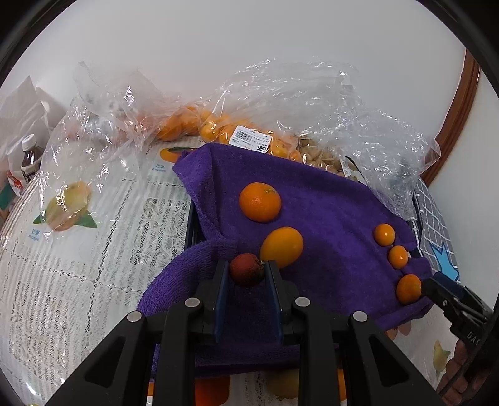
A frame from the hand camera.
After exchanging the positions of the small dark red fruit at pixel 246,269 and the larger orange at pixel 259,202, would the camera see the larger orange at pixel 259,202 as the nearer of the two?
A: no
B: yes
B
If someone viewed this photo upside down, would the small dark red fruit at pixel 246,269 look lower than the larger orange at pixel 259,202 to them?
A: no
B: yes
A
